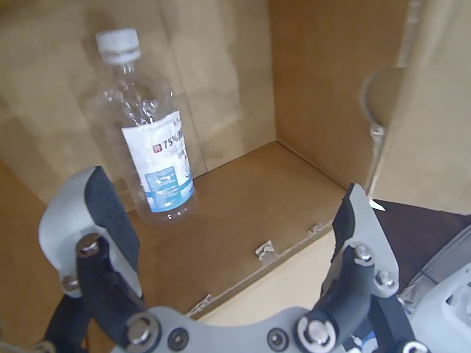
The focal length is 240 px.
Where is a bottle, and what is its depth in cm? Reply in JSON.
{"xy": [140, 117], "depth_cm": 18.9}
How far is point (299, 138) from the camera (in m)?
0.300
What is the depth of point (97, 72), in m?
0.199
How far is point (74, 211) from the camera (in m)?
0.089
